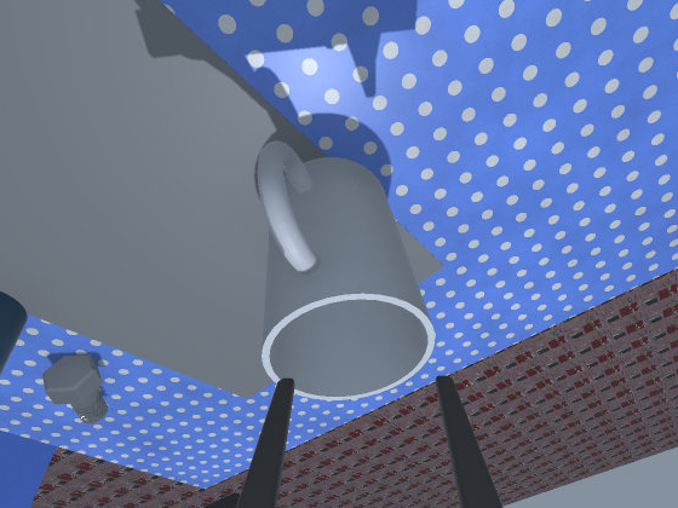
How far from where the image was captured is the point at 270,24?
176 mm

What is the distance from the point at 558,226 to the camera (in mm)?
271

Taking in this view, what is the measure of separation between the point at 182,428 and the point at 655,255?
44.8cm

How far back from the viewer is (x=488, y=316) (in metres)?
0.328

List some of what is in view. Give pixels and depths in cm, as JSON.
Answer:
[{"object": "bolt", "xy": [76, 386], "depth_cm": 28.5}, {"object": "mug", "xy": [339, 270], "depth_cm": 14.8}]

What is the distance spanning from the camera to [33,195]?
0.218m

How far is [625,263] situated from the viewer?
30.2 cm

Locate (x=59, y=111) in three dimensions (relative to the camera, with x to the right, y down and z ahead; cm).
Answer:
(-13.3, -6.8, 19.1)

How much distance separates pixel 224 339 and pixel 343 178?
0.583ft

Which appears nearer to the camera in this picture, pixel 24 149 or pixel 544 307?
pixel 24 149

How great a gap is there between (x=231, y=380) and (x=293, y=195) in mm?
216

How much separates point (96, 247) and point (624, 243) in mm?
365

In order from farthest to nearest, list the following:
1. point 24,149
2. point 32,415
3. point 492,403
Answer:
1. point 492,403
2. point 32,415
3. point 24,149

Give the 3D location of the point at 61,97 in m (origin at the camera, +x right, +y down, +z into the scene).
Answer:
(-0.130, -0.073, 0.187)

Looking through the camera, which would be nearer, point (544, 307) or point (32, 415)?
point (544, 307)

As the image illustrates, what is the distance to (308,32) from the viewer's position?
0.587 feet

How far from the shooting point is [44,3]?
16.3cm

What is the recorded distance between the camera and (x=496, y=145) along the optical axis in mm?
225
